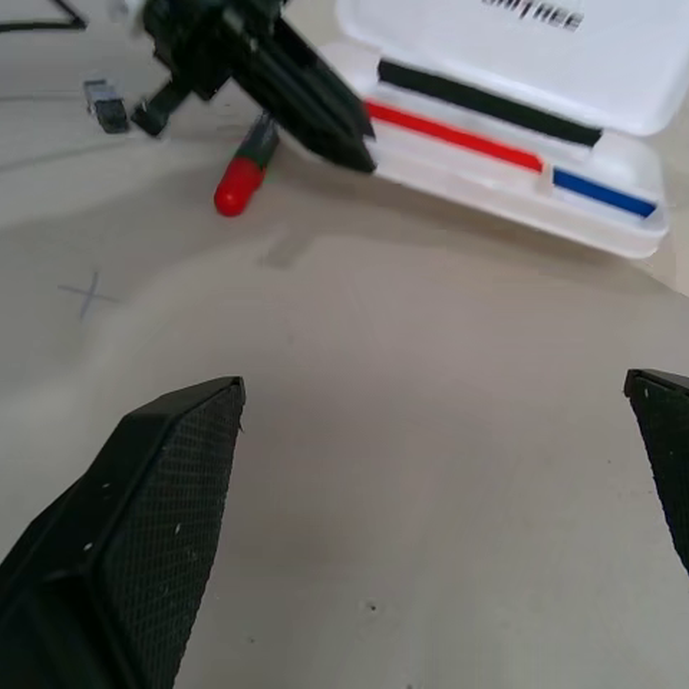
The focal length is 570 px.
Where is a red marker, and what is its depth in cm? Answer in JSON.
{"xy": [246, 172], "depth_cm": 29.4}
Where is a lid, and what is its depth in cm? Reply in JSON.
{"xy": [599, 63], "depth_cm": 31.8}
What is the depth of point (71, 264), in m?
0.25
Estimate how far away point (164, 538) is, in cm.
6.9
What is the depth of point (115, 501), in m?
0.06
